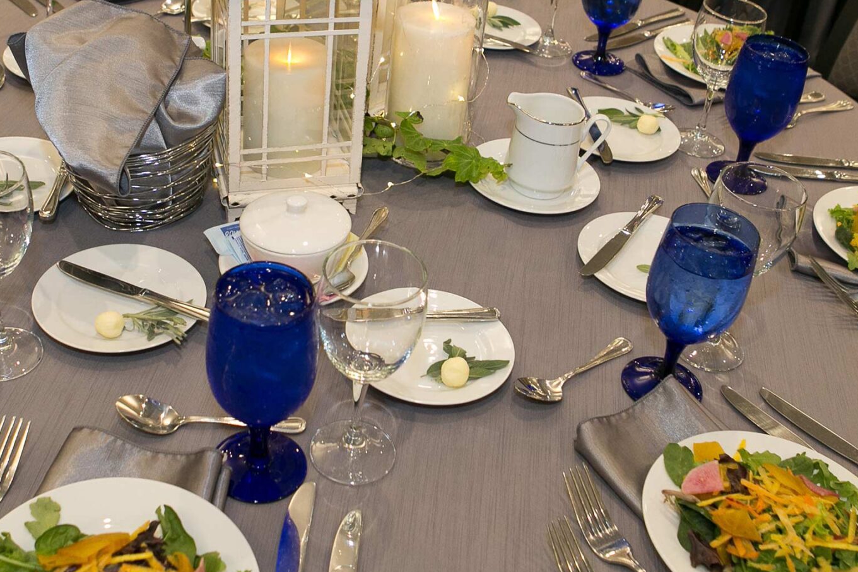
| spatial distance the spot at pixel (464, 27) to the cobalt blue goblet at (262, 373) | 51 cm |
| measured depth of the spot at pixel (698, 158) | 142 cm |
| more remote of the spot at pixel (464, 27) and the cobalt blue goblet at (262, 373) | The spot at pixel (464, 27) |
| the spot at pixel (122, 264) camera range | 114 cm |
